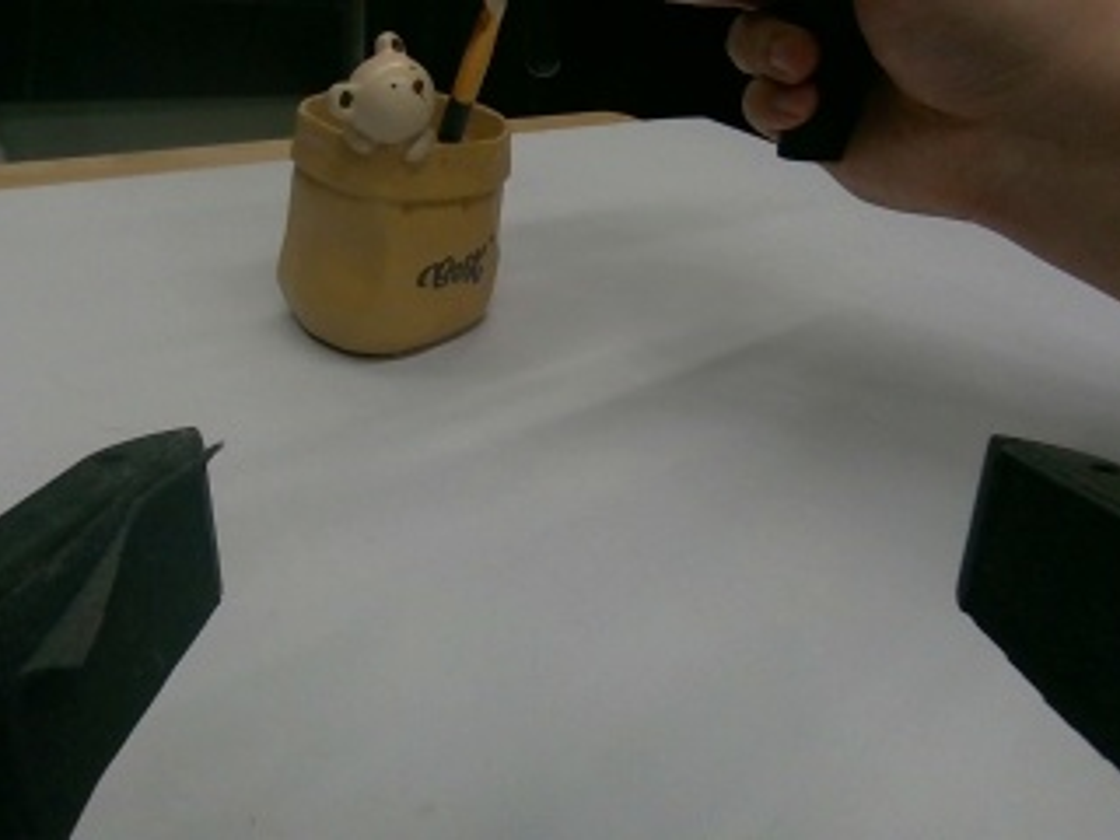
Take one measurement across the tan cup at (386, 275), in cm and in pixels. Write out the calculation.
Actual size ≈ 7.2 cm
Opposite edges: (378, 355), (400, 150)
Size in pixels = sqrt((400 - 378)^2 + (355 - 150)^2) = 206 px
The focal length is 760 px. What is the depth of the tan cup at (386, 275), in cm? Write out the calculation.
Distance from the camera = focal length * actual size / size in pixels = 760 * 7.2 / 206 = 26.6 cm
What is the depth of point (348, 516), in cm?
21.3
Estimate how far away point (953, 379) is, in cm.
32.8
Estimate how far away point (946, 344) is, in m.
0.356
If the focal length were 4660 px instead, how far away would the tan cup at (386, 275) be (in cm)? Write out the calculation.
Distance from the camera = focal length * actual size / size in pixels = 4660 * 7.2 / 206 = 162.9 cm
